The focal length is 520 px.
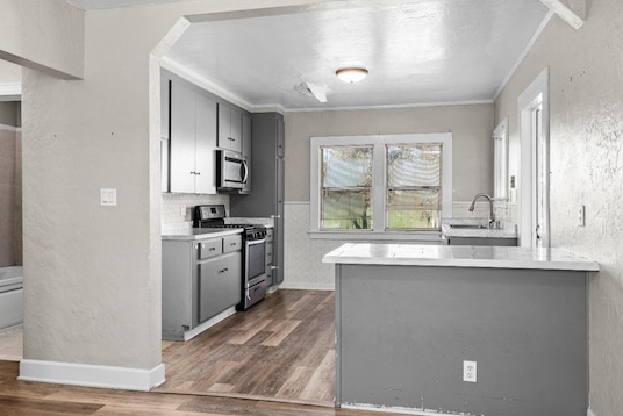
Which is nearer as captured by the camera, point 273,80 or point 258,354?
point 258,354

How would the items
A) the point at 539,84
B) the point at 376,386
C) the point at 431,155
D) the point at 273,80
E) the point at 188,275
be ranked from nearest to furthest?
the point at 376,386, the point at 539,84, the point at 188,275, the point at 273,80, the point at 431,155

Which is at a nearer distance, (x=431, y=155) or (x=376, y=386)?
(x=376, y=386)

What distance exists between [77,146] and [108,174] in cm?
28

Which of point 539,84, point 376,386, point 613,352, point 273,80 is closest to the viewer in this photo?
point 613,352

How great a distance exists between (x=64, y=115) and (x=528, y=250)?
9.85 ft

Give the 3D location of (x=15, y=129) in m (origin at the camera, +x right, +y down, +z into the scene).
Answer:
(-3.21, -0.85, 5.63)

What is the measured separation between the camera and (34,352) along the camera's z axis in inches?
132

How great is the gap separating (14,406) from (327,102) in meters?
4.62

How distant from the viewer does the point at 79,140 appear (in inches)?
130

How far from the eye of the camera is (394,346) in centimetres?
279

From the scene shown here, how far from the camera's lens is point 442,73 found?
4992 mm

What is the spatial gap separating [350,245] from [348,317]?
25.1 inches

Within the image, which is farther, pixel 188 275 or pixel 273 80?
pixel 273 80

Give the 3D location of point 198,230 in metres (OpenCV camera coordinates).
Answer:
(-1.12, 0.22, 5.10)

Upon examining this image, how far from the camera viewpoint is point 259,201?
6541 mm

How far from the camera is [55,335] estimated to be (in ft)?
10.9

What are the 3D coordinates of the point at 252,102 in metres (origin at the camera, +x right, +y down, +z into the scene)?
(-0.72, -1.30, 6.40)

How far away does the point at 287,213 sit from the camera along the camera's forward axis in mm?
6864

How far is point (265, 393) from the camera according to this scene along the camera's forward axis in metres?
3.10

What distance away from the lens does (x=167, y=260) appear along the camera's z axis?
437cm

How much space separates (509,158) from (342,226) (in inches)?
97.3

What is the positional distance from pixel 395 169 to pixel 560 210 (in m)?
3.64
